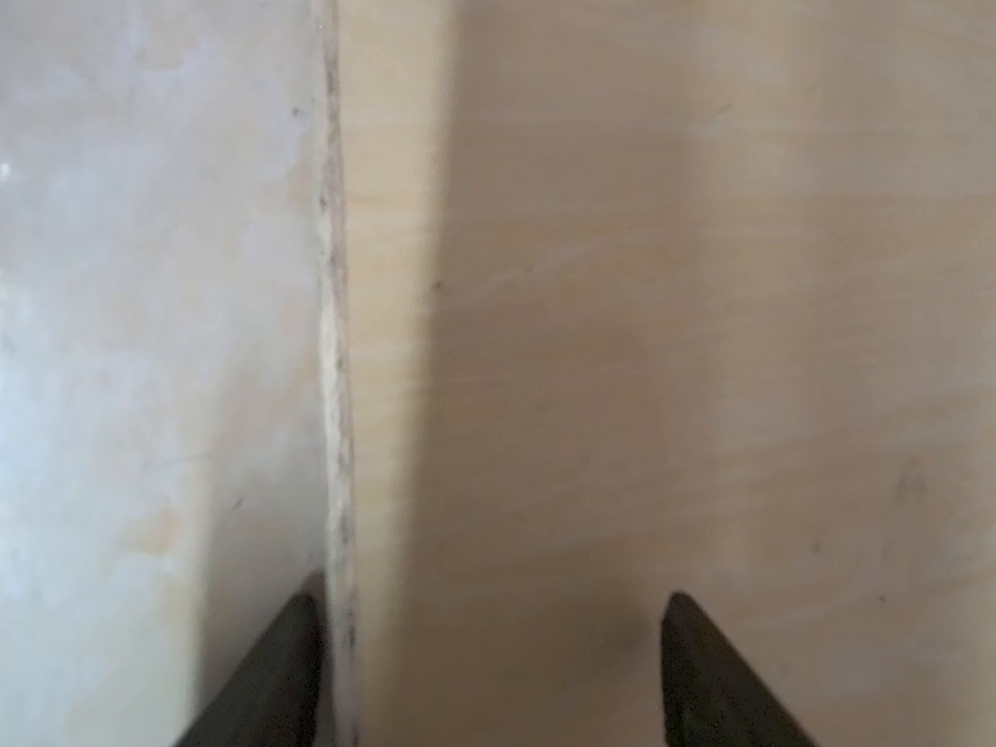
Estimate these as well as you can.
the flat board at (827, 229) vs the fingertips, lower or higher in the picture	higher
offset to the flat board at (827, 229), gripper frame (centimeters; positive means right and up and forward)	(7, 4, 6)
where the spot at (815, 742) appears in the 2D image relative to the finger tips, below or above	below
